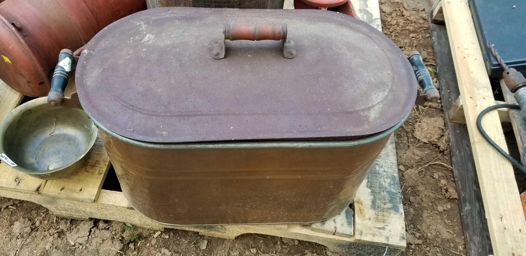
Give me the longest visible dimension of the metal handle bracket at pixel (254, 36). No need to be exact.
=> 5 in
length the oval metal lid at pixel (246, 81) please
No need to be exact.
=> 22 in
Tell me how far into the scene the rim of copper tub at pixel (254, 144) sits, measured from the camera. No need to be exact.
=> 26 in
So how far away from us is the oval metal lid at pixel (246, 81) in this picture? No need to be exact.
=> 28 in
